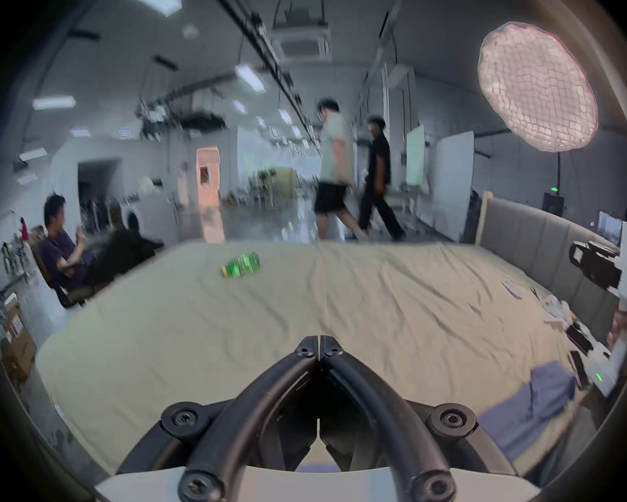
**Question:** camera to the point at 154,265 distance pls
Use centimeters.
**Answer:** I'd say 77.0 cm.

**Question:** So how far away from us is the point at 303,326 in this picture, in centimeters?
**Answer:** 45.5 cm, roughly.

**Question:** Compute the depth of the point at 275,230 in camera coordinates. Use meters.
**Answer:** That's 3.318 m.

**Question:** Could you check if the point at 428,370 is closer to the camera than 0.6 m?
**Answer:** Yes

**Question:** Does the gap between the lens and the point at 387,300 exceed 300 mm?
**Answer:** Yes

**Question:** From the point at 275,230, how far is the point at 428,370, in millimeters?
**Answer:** Around 3198 mm, point to point.

